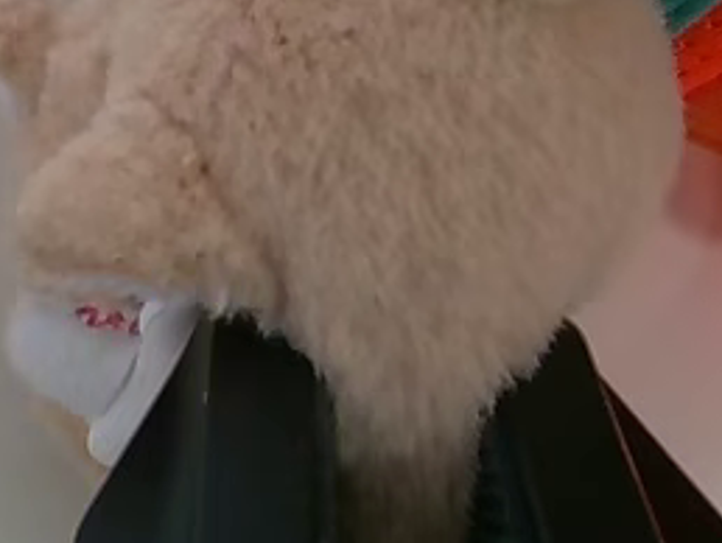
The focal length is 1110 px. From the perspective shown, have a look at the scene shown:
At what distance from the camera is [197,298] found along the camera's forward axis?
0.232 ft

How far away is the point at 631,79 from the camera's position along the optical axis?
7.7cm

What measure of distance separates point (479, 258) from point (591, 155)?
0.011m

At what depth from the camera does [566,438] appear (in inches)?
2.69

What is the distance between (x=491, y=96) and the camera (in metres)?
0.070

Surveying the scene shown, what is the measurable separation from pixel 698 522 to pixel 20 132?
76mm

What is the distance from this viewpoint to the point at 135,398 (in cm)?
8.4

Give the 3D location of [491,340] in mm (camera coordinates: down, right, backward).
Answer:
(4, 8, -70)

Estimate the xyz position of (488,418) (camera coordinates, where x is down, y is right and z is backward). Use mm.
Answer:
(9, 8, -70)

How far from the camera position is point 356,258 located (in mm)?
68

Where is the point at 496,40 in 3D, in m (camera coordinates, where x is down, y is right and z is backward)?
(-0.015, 0.009, -0.071)

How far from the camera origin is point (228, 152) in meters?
0.069

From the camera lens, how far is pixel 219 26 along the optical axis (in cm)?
7.0

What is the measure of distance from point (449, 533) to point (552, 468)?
0.41 inches

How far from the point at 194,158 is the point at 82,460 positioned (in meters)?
0.056

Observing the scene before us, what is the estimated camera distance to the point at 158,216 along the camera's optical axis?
6.9 centimetres
